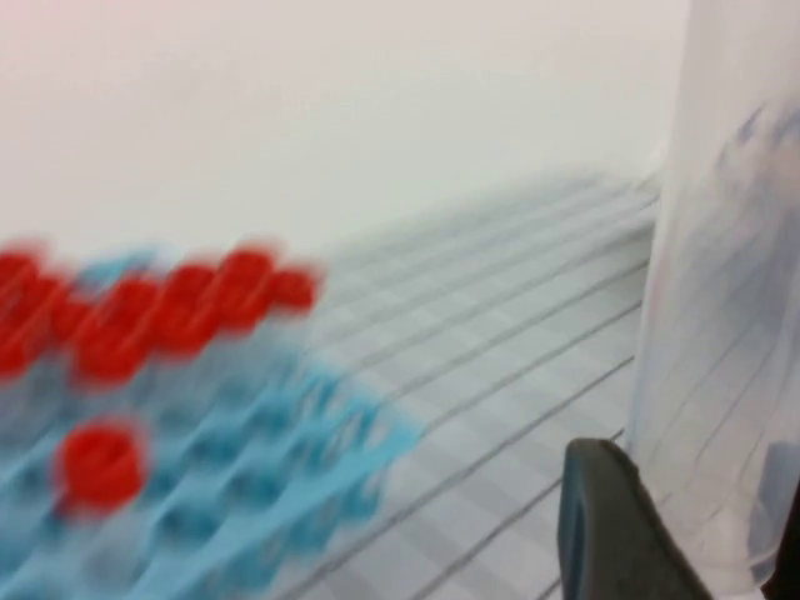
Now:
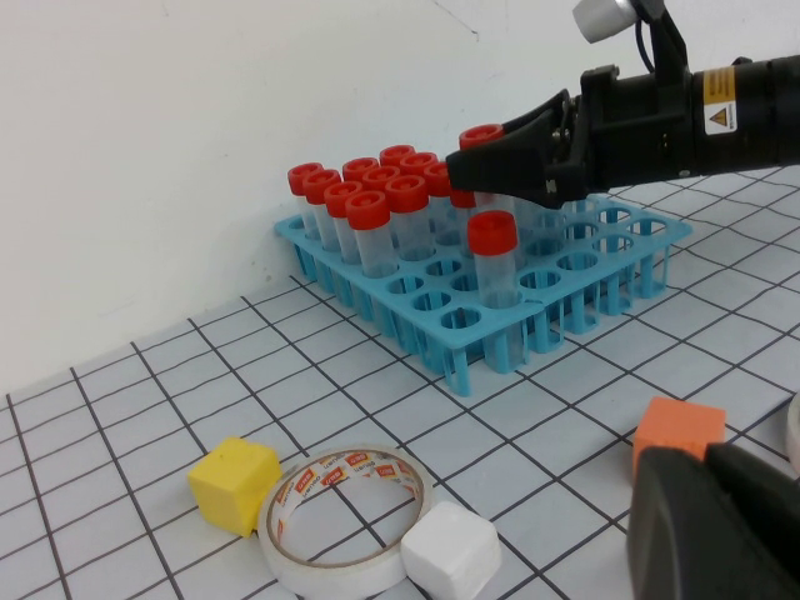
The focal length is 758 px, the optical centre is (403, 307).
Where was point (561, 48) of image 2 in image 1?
[295, 153]
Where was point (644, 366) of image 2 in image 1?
out of view
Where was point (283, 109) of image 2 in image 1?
out of view
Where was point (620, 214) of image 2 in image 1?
[335, 395]
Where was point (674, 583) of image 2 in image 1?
on the gripper
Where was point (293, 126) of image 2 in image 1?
out of view
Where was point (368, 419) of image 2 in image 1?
out of view
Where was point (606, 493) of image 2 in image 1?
out of view
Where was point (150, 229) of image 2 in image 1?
out of view
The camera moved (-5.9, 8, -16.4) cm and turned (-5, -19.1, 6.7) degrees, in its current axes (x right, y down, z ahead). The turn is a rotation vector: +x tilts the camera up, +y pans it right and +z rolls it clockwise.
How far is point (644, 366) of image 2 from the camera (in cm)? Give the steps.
Same point in image 1: out of view, so can't triangulate
Estimated depth ≈ 48.6 cm
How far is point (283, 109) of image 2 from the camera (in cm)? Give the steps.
Same point in image 1: out of view, so can't triangulate
Estimated depth ≈ 62.8 cm
